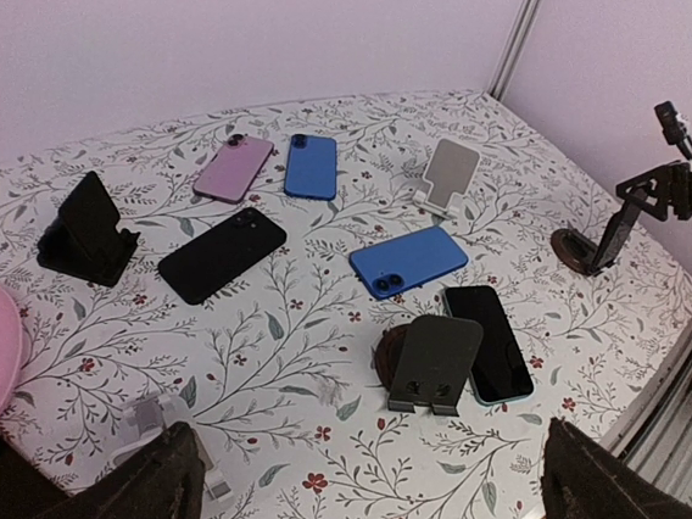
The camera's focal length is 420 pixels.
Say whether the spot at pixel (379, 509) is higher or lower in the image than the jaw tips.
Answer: lower
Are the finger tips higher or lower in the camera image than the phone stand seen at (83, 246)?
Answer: lower
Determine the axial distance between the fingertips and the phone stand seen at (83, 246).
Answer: 24.1 cm
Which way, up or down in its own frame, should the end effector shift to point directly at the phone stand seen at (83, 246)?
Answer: down
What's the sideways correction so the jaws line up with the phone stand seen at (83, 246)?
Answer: 28.2 cm to the left
